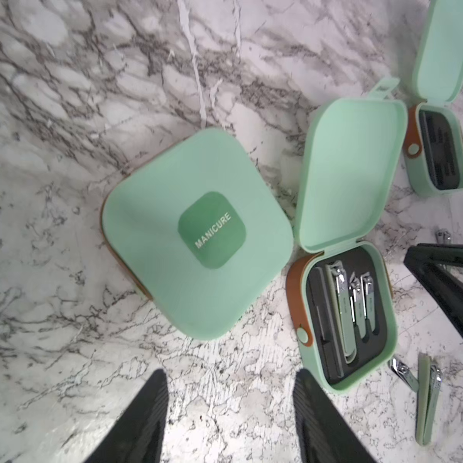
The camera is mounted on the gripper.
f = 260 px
### Determine the physical width of the closed case located at (196, 233). Round it.
10 cm

### the depth at the closed case located at (196, 233)? Round it.
16 cm

